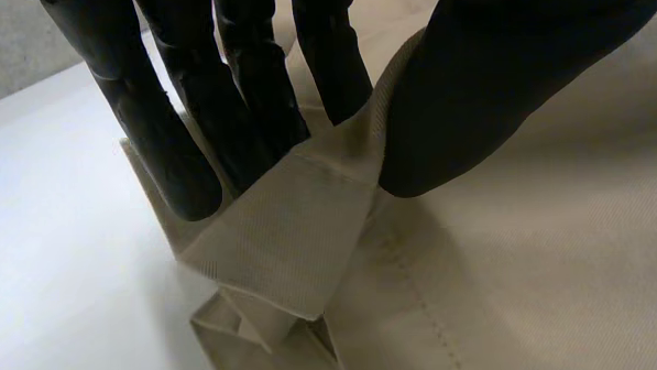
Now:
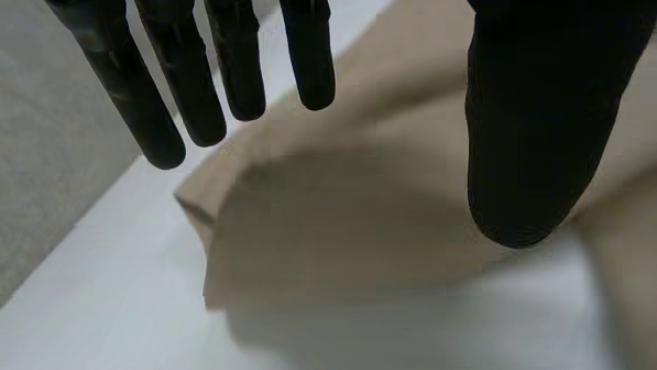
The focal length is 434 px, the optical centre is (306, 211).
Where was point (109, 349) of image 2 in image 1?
[25, 159]
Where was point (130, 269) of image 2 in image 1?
[69, 116]
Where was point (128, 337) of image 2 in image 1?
[41, 155]
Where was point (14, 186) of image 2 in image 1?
[6, 22]
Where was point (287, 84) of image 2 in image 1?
hidden
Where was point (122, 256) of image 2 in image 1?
[69, 106]
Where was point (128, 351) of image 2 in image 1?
[36, 163]
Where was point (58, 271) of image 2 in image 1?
[17, 104]
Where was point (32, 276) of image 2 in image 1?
out of view
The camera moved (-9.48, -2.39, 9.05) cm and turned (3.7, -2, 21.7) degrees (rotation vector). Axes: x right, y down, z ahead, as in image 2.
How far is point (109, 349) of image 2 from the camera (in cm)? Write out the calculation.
Same point in image 1: (25, 159)
Lens distortion: small
With the camera's turn undone = (25, 159) rotated by (-3.7, 2, -21.7) degrees = (51, 290)
Parallax in y = 290 - 349 = -59 px
Pixels from centre = 290 - 211 = 79 px
Depth = (focal length · move down - pixels from centre · move ahead) / parallax = (434 · (-2.39) - 79 · 9.05) / (-59) = (-1037.26 - 714.95) / (-59) = -1752.21 / (-59) = 29.7 cm
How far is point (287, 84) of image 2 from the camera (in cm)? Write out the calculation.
Same point in image 1: hidden, so can't triangulate
Estimated depth ≈ 41.7 cm
